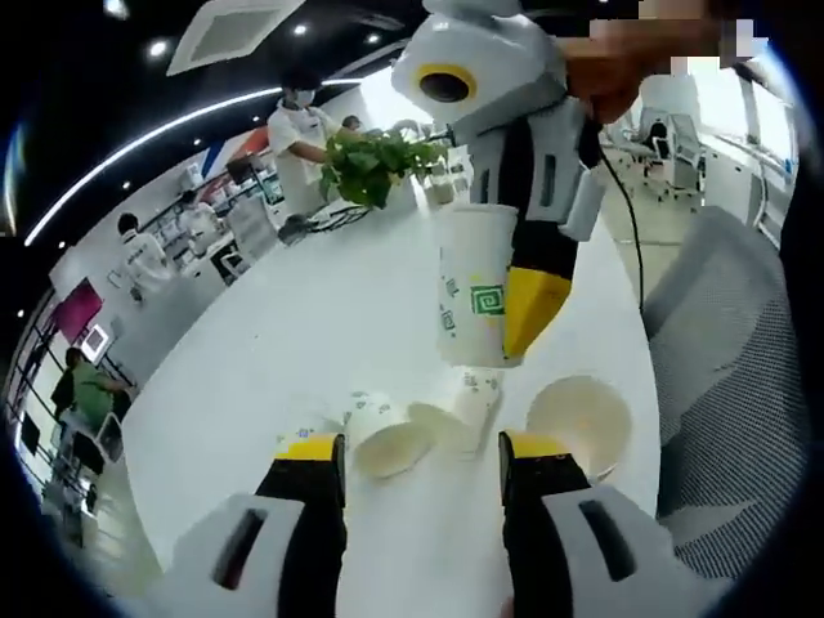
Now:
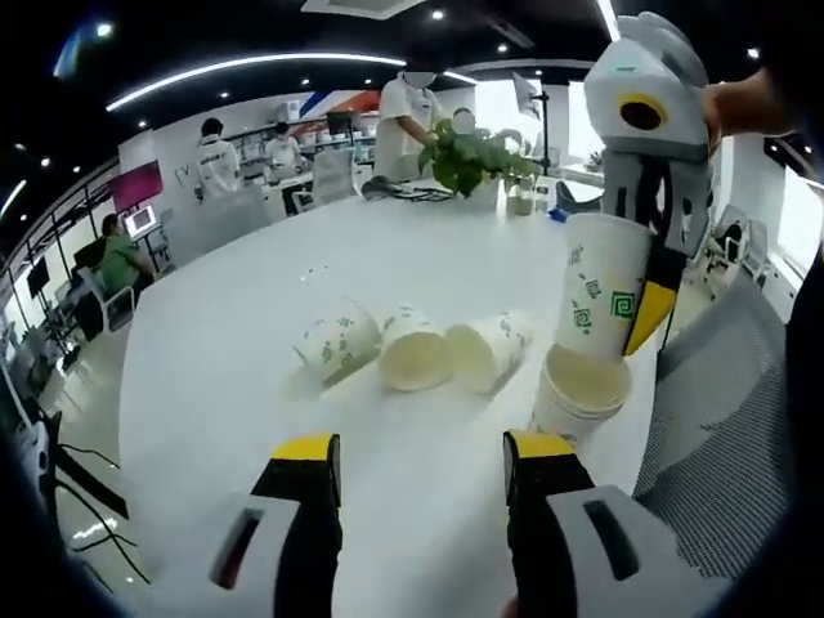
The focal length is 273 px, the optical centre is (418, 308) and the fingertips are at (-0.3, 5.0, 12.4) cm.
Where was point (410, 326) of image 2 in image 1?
[369, 418]
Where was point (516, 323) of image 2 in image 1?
[482, 370]
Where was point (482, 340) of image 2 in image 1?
[447, 411]
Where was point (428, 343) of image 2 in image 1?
[393, 430]
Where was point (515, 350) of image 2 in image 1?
[489, 397]
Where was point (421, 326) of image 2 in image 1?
[382, 414]
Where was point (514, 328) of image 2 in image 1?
[480, 376]
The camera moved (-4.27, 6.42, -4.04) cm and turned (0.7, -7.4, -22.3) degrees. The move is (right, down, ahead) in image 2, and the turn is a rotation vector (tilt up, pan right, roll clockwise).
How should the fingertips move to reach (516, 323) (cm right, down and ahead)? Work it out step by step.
Same point in image 1: (482, 370)
Lens distortion: small
Corrected for the turn = (482, 370) rotated by (-0.7, 7.4, 22.3) degrees = (489, 403)
Shift in y = 403 − 323 = 80 px
Pixels from centre = 403 − 308 = 95 px
Depth = (focal length × move down − pixels from centre × move ahead) / shift = (273 × 6.42 − 95 × (-4.04)) / 80 = (1752.66 − (-383.8)) / 80 = 2136.46 / 80 = 26.7 cm
Right of the camera ≈ 10.0 cm
Down from the camera ≈ 1.6 cm
Offset = (right, down, depth) − fingertips = (10.0, 1.6, 26.7) − (-0.3, 5.0, 12.4) = (10.3, -3.4, 14.3) cm
If I closed now, would that point be between the fingertips? no
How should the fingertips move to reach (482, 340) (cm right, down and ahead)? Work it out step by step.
Same point in image 1: (447, 411)
Lens distortion: small
Corrected for the turn = (447, 411) rotated by (-0.7, 7.4, 22.3) degrees = (440, 426)
Shift in y = 426 − 340 = 86 px
Pixels from centre = 426 − 308 = 118 px
Depth = (focal length × move down − pixels from centre × move ahead) / shift = (273 × 6.42 − 118 × (-4.04)) / 86 = (1752.66 − (-476.72)) / 86 = 2229.38 / 86 = 25.9 cm
Right of the camera ≈ 6.1 cm
Down from the camera ≈ 3.2 cm
Offset = (right, down, depth) − fingertips = (6.1, 3.2, 25.9) − (-0.3, 5.0, 12.4) = (6.4, -1.8, 13.5) cm
If I closed now, would that point be between the fingertips? no
